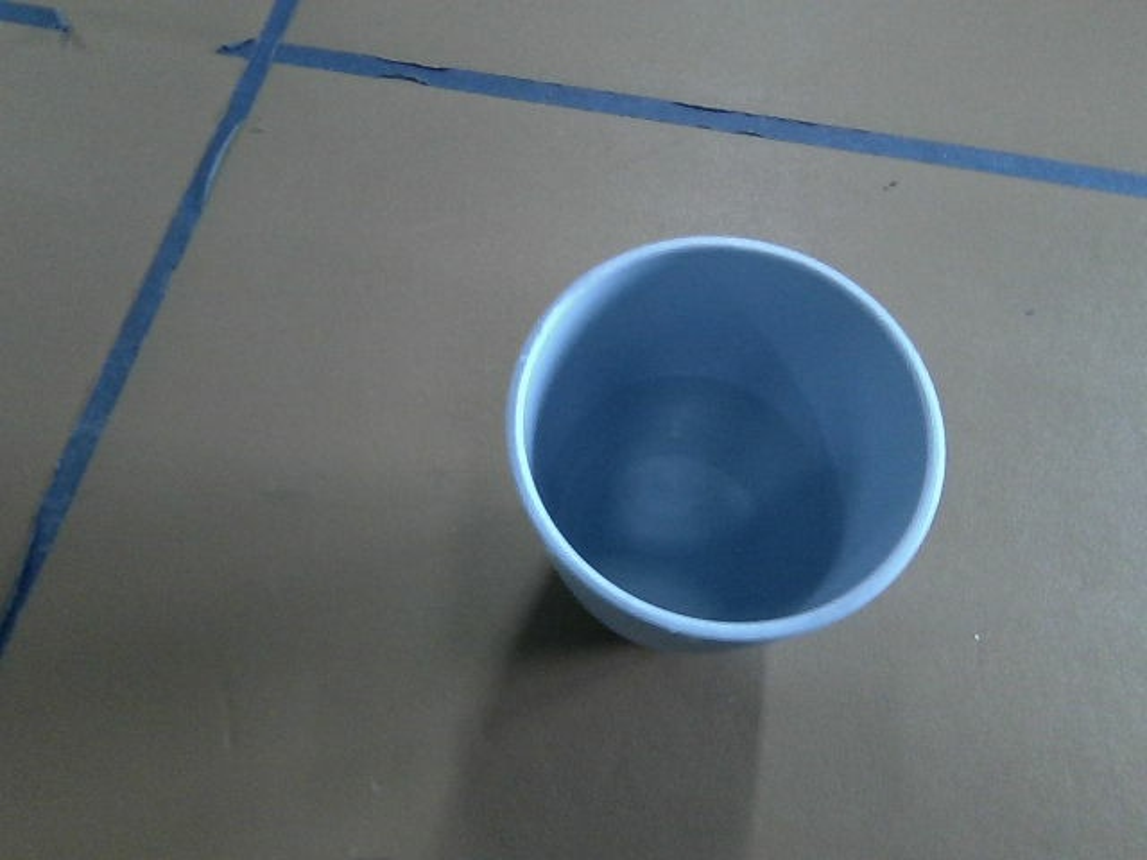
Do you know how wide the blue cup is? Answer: 7.9 centimetres
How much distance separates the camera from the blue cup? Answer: 22.3 centimetres
